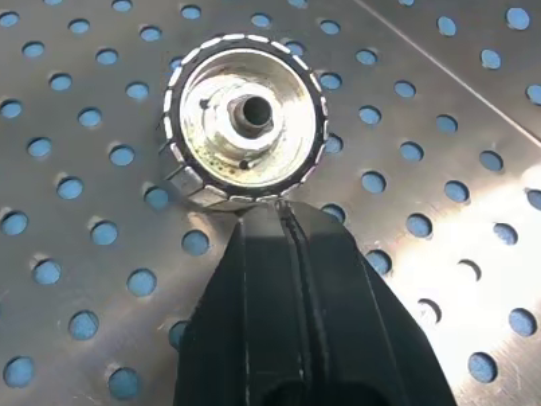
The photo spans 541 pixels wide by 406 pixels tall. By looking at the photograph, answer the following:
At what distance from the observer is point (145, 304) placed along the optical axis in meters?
0.125

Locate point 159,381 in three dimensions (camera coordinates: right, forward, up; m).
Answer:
(-0.025, 0.119, -0.039)

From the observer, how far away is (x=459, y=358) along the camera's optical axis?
13.0cm

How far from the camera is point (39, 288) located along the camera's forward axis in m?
0.123

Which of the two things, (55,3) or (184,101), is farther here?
(55,3)

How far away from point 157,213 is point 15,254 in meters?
0.036

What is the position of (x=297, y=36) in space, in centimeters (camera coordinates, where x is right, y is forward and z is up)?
(0.8, 16.6, 5.2)

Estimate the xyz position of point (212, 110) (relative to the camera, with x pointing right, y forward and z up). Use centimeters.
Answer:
(-1.4, 12.5, 2.2)

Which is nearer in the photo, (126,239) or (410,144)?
(126,239)

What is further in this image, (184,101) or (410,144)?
(410,144)

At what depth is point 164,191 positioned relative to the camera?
0.458 feet

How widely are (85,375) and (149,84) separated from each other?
82 millimetres

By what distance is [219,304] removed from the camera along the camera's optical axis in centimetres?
7.2

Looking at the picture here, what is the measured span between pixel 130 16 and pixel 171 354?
4.09 inches

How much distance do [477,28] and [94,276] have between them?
127mm

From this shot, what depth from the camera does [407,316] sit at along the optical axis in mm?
73

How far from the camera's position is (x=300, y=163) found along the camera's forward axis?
12.9 centimetres

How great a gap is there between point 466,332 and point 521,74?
0.246 ft

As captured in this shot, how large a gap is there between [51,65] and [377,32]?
0.102 metres

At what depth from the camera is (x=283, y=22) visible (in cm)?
16.8

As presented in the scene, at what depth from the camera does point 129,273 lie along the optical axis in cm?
12.8
